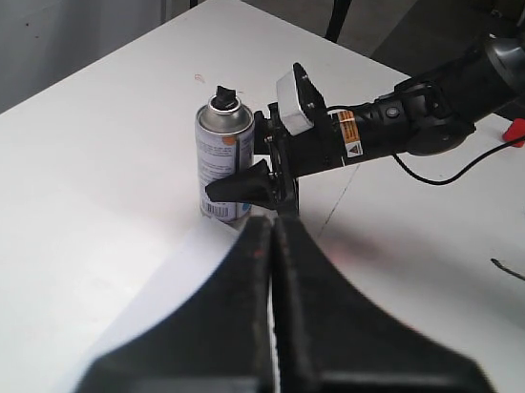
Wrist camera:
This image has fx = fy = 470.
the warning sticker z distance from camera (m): 0.418
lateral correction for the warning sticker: right
